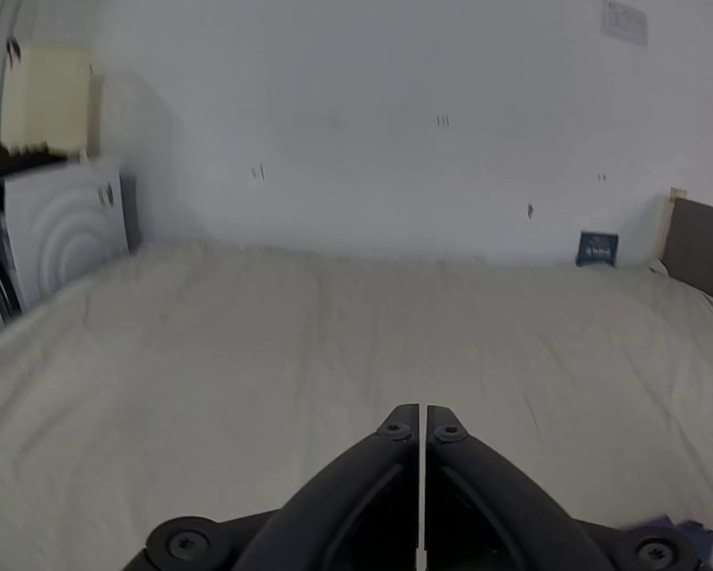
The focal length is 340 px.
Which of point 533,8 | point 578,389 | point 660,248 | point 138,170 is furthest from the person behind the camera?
point 138,170

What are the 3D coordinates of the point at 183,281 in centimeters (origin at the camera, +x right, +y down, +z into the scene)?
(-46.1, -0.2, 84.4)

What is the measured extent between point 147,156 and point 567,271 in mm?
1664

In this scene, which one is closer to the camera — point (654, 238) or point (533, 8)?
point (533, 8)

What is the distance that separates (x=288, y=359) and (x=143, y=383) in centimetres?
24.9

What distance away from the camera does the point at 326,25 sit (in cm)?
92.2

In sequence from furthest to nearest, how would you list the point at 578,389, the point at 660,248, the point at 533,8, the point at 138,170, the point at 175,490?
the point at 138,170, the point at 660,248, the point at 533,8, the point at 578,389, the point at 175,490

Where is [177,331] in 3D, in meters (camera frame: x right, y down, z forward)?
(-0.355, 0.093, 0.622)

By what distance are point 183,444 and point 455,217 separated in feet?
3.33

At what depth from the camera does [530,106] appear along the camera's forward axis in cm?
91.5

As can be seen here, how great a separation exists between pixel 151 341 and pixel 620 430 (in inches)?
31.41

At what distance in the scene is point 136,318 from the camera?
0.66 meters

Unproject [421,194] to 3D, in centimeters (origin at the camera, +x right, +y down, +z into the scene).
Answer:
(21.4, -30.4, 109.5)

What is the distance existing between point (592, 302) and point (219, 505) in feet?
2.88

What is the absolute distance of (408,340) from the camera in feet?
2.02

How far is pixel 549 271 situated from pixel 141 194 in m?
1.62

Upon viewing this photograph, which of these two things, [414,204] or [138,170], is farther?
[138,170]

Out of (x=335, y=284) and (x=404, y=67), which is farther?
(x=404, y=67)

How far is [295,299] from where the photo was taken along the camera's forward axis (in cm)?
77.2

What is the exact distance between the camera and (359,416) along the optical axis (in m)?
0.44

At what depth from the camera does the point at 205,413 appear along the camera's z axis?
436 mm

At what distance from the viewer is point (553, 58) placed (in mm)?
831

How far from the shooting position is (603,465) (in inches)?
12.50
